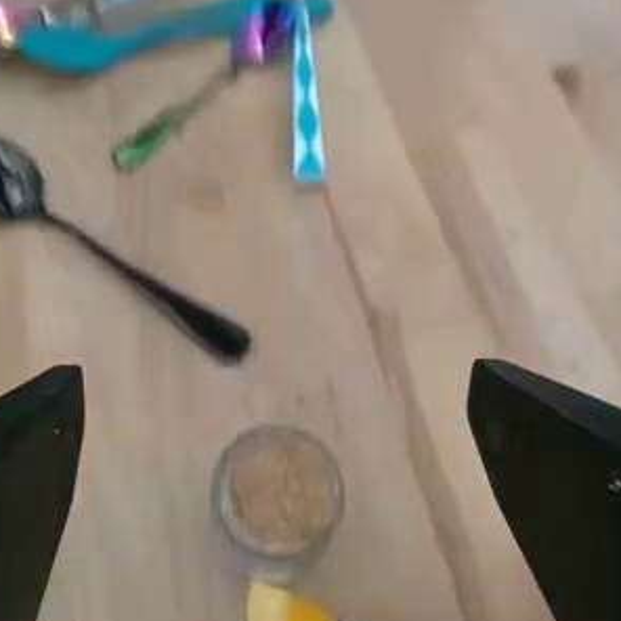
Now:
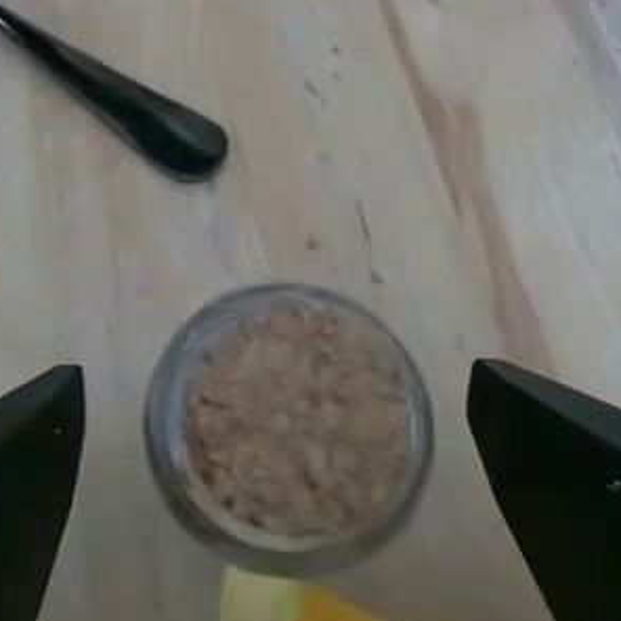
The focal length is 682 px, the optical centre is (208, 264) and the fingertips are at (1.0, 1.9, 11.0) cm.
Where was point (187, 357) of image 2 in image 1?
[230, 461]
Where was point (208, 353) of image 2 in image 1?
[240, 458]
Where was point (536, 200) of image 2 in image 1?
[435, 375]
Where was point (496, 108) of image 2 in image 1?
[412, 317]
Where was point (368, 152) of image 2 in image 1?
[335, 344]
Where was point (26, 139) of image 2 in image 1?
[134, 337]
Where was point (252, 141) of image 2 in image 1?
[265, 338]
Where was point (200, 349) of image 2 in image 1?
[236, 456]
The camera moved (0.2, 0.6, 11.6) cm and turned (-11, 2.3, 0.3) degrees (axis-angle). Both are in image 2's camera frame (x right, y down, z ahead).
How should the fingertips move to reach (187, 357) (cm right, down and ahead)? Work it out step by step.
Match in image 1: (230, 461)
Lens distortion: small
With the camera's turn undone = (230, 461) rotated by (11, -2.3, -0.3) degrees = (203, 325)
Parallax in y = 325 - 357 = -32 px
Pixels from centre = 325 - 264 = 61 px
Depth = (focal length * move down - pixels from centre * move ahead) / parallax = (682 * 0.6 - 61 * 11.6) / (-32) = (409.2 - 707.6) / (-32) = -298.4 / (-32) = 9.3 cm
Right of the camera = (x - centre x) * depth / focal length = (187 - 208) * 9.3 / 682 = -0.3 cm
Down from the camera = (y - centre y) * depth / focal length = (357 - 264) * 9.3 / 682 = 1.3 cm
From the fingertips = (right, down, depth) - fingertips = (-0.3, 1.3, 9.3) - (1.0, 1.9, 11.0) = (-1.3, -0.6, -1.7) cm
Between the fingers? maybe
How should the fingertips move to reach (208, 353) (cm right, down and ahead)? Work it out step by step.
Match in image 1: (240, 458)
Lens distortion: small
With the camera's turn undone = (240, 458) rotated by (11, -2.3, -0.3) degrees = (213, 322)
Parallax in y = 322 - 353 = -31 px
Pixels from centre = 322 - 264 = 58 px
Depth = (focal length * move down - pixels from centre * move ahead) / parallax = (682 * 0.6 - 58 * 11.6) / (-31) = (409.2 - 672.8) / (-31) = -263.6 / (-31) = 8.5 cm
Right of the camera = (x - centre x) * depth / focal length = (208 - 208) * 8.5 / 682 = 0.0 cm
Down from the camera = (y - centre y) * depth / focal length = (353 - 264) * 8.5 / 682 = 1.1 cm
From the fingertips = (right, down, depth) - fingertips = (0.0, 1.1, 8.5) - (1.0, 1.9, 11.0) = (-1.0, -0.8, -2.5) cm
Between the fingers? maybe
